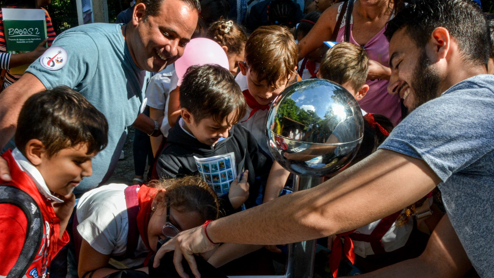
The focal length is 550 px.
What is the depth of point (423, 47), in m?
1.33
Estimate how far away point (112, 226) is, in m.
1.61
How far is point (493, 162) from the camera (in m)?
1.17
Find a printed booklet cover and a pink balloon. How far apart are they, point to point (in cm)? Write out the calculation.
Printed booklet cover: at (23, 31), depth ≈ 240.1 cm
Pink balloon: at (200, 56), depth ≈ 215.3 cm
Gap across the image ≈ 80.0 cm
Depth gap = 240.1 - 215.3 = 24.8 cm
Distance = sqrt(gap across the image^2 + depth gap^2) = sqrt(80.0^2 + 24.8^2) = 83.8 cm
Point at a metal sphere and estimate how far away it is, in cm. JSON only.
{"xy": [314, 128], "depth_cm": 116.7}
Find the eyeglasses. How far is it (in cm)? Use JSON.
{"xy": [169, 226], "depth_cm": 154.4}
